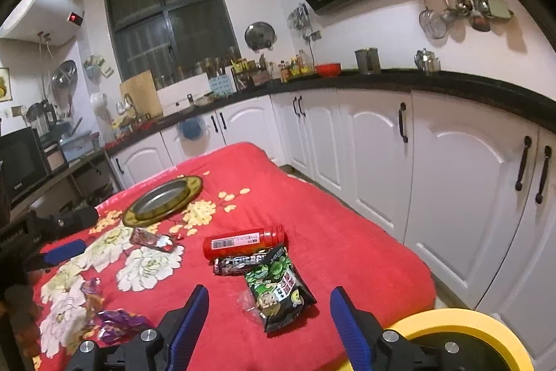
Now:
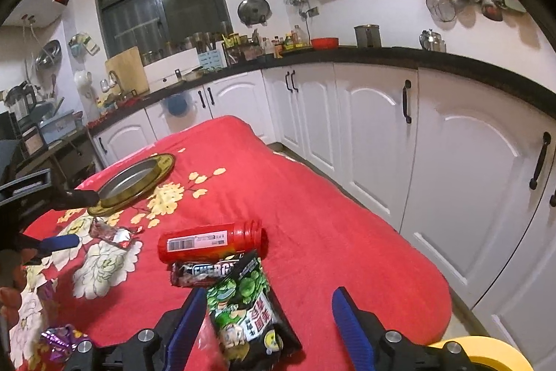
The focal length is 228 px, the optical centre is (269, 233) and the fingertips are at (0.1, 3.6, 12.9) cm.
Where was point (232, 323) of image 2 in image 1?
[267, 291]
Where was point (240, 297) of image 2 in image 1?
[272, 275]
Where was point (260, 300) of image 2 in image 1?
[287, 273]
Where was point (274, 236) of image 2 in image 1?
[293, 237]
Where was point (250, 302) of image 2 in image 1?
[279, 277]
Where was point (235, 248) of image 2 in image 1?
[265, 245]
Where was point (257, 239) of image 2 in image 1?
[281, 238]
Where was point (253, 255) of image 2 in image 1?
[280, 246]
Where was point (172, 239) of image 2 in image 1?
[215, 240]
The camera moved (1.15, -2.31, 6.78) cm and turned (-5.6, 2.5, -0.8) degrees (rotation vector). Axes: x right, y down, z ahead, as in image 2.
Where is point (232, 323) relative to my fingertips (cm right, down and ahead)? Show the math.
Same point in image 1: (267, 291)
Lens distortion: too large to triangulate
Depth ≈ 12.8 cm
Right of the camera ≈ -2.2 cm
Down from the camera ≈ 5.4 cm
Offset = (right, down, depth) − fingertips = (-2.2, 5.4, 12.8) − (0.1, 3.6, 12.9) = (-2.3, 1.8, -0.1) cm
Would closing now pinch that exact spot? maybe
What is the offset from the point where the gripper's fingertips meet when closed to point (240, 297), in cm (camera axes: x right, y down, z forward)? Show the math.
Same point in image 1: (272, 275)
Lens distortion: small
With the camera's turn undone = (272, 275) rotated by (5.6, -2.5, 0.8) degrees = (262, 252)
Parallax in y = 252 − 297 = -45 px
Pixels from centre = 252 − 233 = 19 px
Depth = (focal length × move down − pixels from centre × move ahead) ÷ parallax = (228 × (-2.31) − 19 × 6.78) ÷ (-45) = (-526.68 − 128.82) ÷ (-45) = -655.5 ÷ (-45) = 14.6 cm
Right of the camera ≈ -1.9 cm
Down from the camera ≈ 4.3 cm
Offset = (right, down, depth) − fingertips = (-1.9, 4.3, 14.6) − (0.1, 3.6, 12.9) = (-2.0, 0.7, 1.7) cm
Would closing now pinch that exact spot? maybe
